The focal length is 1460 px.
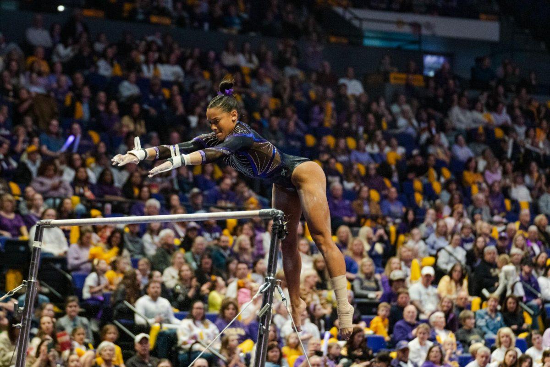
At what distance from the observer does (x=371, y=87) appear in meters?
31.0

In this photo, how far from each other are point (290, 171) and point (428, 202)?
14.7 m

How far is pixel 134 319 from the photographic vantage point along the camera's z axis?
14464mm

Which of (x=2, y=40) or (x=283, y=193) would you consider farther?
(x=2, y=40)

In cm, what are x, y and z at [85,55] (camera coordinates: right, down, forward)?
(-313, -211, 2409)

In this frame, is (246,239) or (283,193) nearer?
(283,193)

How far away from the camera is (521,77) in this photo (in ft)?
109

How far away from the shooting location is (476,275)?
793 inches

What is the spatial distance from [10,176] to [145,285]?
434 centimetres

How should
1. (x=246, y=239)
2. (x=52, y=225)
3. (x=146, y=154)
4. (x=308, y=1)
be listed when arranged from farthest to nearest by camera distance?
1. (x=308, y=1)
2. (x=246, y=239)
3. (x=52, y=225)
4. (x=146, y=154)

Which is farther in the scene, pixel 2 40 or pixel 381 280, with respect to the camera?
pixel 2 40

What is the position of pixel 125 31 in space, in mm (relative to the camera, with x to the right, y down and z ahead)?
(-2635, -2667, 25714)

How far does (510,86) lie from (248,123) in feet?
30.5

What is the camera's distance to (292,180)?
34.1ft

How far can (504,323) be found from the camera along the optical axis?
18.7m

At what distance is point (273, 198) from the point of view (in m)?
10.9

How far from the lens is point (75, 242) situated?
1735 centimetres

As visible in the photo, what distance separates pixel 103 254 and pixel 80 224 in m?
6.44

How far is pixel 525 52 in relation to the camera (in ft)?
113

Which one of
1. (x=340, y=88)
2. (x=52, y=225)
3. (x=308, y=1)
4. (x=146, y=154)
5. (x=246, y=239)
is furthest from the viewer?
(x=308, y=1)

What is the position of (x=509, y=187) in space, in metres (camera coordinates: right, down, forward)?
(4.23, 0.08, 26.38)

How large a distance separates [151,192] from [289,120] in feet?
18.6

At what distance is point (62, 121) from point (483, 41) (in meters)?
15.1
